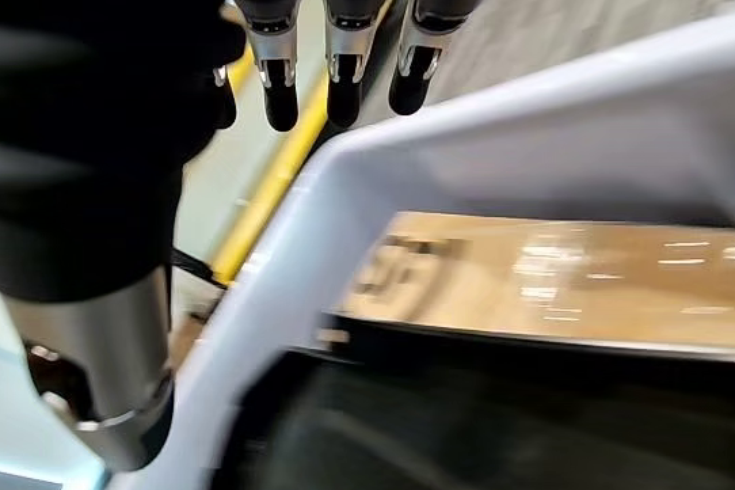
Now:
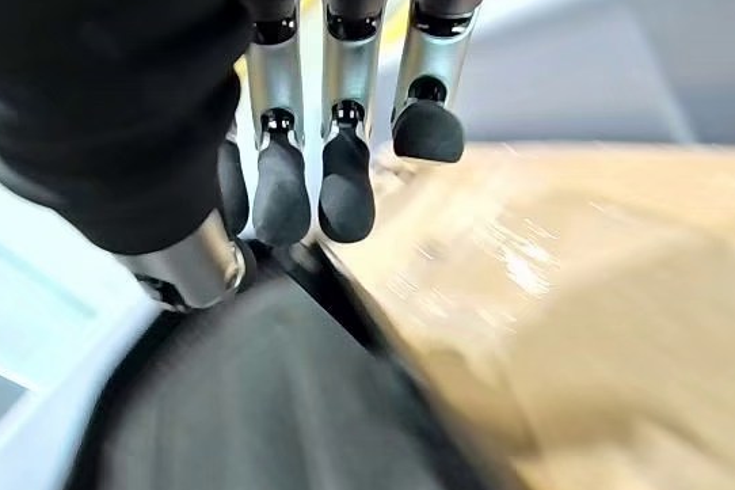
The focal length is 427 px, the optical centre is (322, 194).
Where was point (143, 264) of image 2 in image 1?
on the gripper
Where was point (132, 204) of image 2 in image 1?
on the gripper
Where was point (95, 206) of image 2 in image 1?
on the gripper
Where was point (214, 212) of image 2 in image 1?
on the gripper
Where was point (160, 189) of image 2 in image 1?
on the gripper
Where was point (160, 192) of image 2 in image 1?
on the gripper
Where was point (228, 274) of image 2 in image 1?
on the gripper
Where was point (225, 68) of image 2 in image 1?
on the gripper
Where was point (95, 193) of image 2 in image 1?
on the gripper
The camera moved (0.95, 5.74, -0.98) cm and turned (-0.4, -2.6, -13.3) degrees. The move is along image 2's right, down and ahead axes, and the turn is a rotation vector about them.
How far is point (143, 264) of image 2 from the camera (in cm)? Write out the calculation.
In image 1: it moves with the camera, so can't triangulate
Estimated depth ≈ 8.1 cm
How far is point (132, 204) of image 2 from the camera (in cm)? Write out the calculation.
In image 1: it moves with the camera, so can't triangulate
Estimated depth ≈ 6.7 cm
